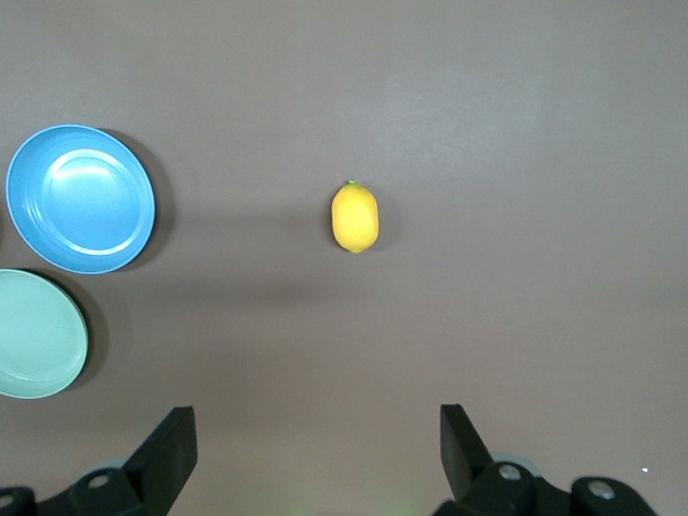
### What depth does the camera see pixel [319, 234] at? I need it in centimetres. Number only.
57.4

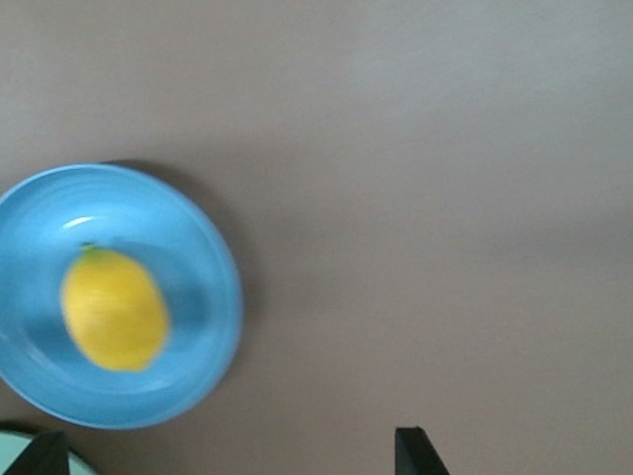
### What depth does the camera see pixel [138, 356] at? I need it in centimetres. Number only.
35.4

